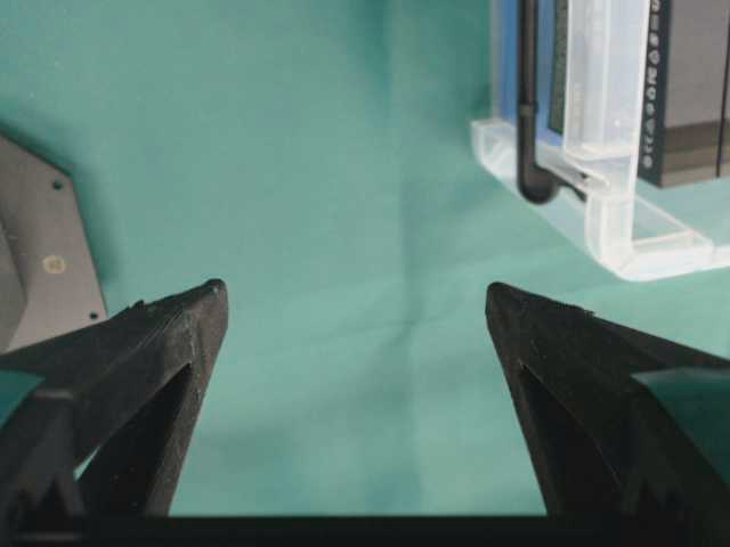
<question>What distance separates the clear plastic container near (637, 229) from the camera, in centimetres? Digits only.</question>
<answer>33.7</answer>
